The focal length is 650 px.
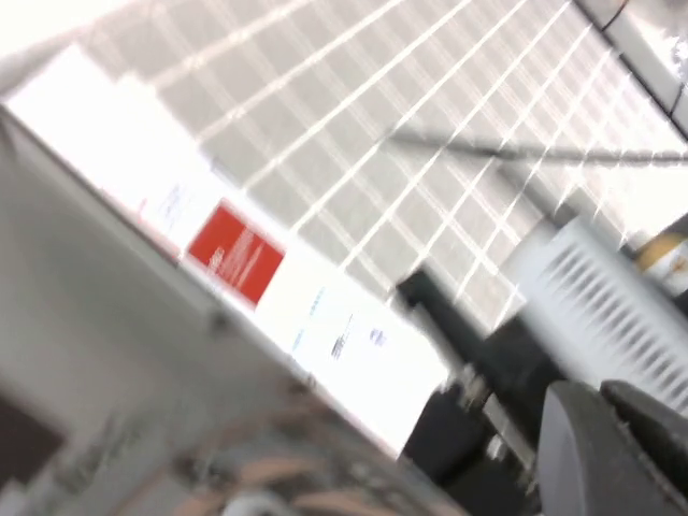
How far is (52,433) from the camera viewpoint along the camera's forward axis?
288 mm

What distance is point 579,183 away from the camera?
0.700 m

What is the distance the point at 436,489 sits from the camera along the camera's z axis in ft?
0.781

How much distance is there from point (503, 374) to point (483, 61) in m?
0.542

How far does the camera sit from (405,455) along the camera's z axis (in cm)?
24.8

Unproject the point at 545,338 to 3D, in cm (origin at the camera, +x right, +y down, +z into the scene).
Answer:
(7.6, 2.6, 24.0)

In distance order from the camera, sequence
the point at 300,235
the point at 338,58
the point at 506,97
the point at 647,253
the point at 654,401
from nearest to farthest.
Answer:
1. the point at 654,401
2. the point at 647,253
3. the point at 300,235
4. the point at 338,58
5. the point at 506,97

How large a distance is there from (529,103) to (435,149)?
0.195 m

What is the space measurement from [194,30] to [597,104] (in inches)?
21.06

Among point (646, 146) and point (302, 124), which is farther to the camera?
point (646, 146)

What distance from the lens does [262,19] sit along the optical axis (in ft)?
1.745

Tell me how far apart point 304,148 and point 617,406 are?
1.364ft

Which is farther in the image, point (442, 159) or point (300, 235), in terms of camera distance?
point (442, 159)

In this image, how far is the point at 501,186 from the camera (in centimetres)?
61.6

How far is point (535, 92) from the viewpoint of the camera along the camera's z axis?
737 millimetres

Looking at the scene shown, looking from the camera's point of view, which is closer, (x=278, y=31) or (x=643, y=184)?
(x=278, y=31)

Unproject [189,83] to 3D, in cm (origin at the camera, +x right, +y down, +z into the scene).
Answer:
(-10.5, -12.9, 45.8)

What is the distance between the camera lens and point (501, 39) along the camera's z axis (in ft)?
2.454

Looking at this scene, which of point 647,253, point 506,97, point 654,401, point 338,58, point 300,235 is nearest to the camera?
point 654,401

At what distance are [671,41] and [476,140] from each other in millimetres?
383

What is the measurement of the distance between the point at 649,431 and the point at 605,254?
15.4 centimetres

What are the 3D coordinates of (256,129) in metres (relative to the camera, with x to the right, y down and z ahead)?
(-0.061, -0.100, 0.475)

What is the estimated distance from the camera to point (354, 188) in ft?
1.653
